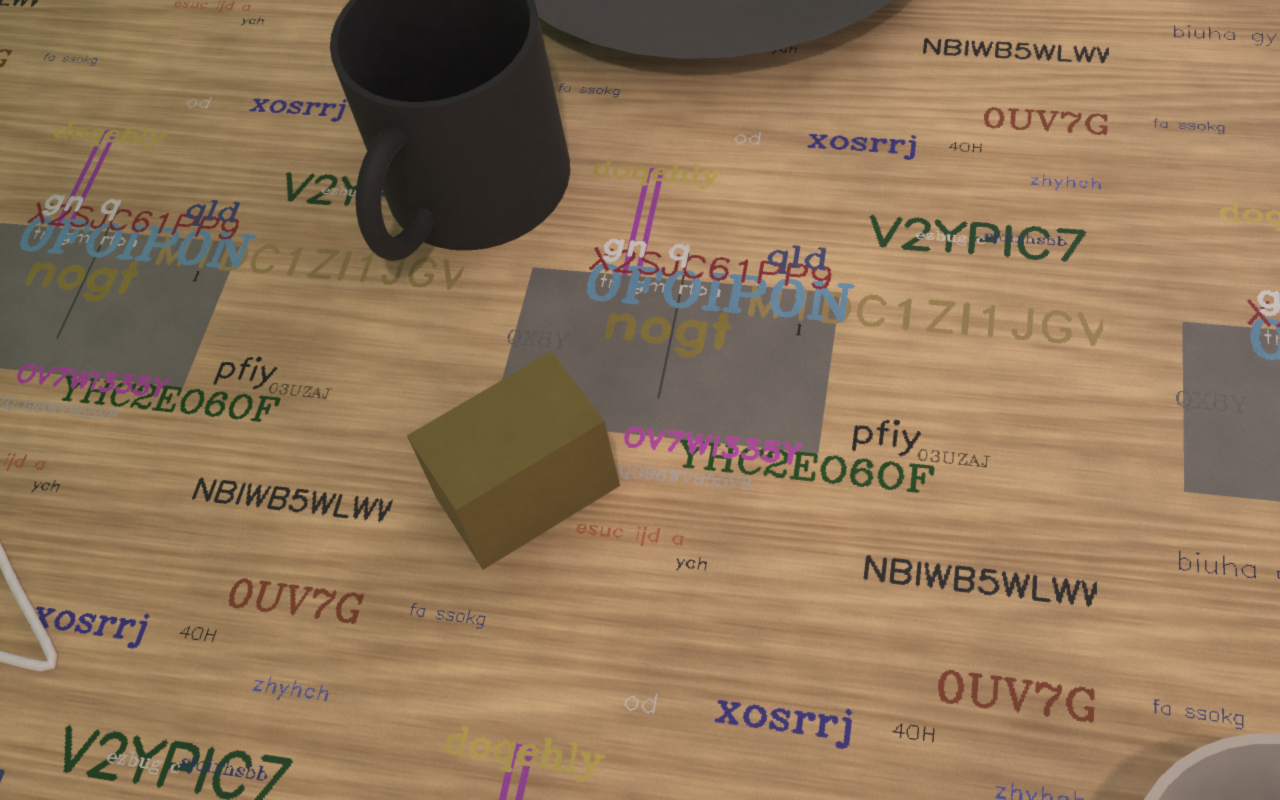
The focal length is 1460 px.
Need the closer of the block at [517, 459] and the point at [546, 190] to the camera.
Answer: the block at [517, 459]
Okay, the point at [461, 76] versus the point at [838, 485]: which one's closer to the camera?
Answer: the point at [838, 485]
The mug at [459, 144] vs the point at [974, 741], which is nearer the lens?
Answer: the point at [974, 741]
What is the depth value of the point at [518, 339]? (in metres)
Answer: approx. 0.609 meters
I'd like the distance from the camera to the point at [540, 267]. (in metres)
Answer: approx. 0.628 meters
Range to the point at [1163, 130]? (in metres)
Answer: approx. 0.632 meters
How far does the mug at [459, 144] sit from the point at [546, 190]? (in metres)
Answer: approx. 0.060 meters
